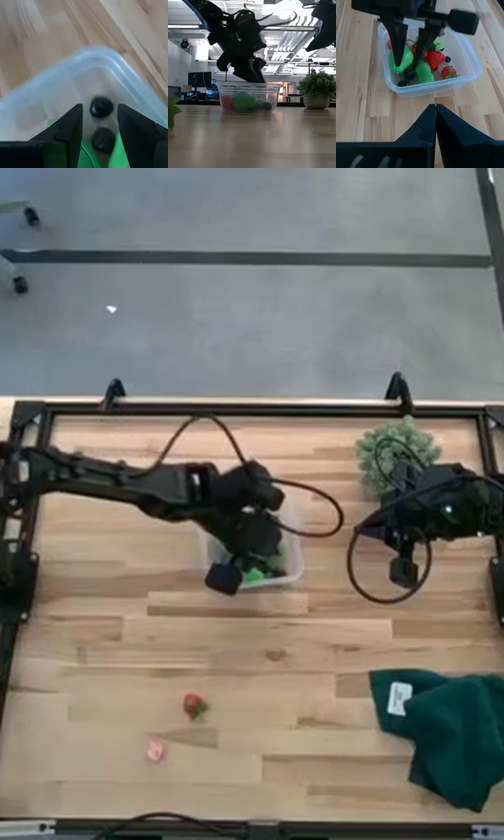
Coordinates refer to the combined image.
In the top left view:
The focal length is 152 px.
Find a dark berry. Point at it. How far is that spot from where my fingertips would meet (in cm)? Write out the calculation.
Where the fingertips would meet: pixel (103, 111), depth ≈ 11.0 cm
Dark berry: pixel (101, 107), depth ≈ 16.3 cm
Forward = object depth - fingertip depth = 16.3 - 11.0 = 5.3 cm
Right of the fingertips ≈ 0.3 cm
Down from the fingertips ≈ 0.4 cm
Total distance = √(forward² + right² + down²) = √(5.3² + 0.3² + 0.4²) = 5.3 cm
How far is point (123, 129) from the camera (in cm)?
9.2
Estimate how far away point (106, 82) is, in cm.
18.5
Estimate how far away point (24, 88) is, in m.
0.193
